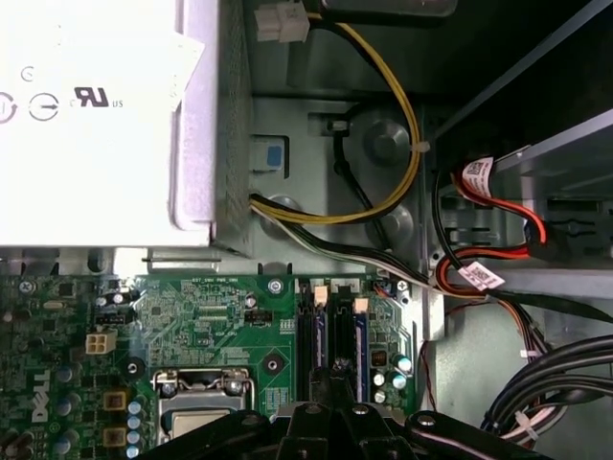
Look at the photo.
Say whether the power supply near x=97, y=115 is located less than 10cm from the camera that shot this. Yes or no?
yes
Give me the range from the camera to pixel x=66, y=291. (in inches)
Estimated at 7.9in.
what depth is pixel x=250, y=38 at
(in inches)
Approximately 6.6in.
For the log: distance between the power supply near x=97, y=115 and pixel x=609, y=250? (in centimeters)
The distance is about 29.0cm.
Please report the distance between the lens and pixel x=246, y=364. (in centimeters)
Estimated at 20.9cm.
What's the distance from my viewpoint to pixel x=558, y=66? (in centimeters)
About 13.3cm from the camera.
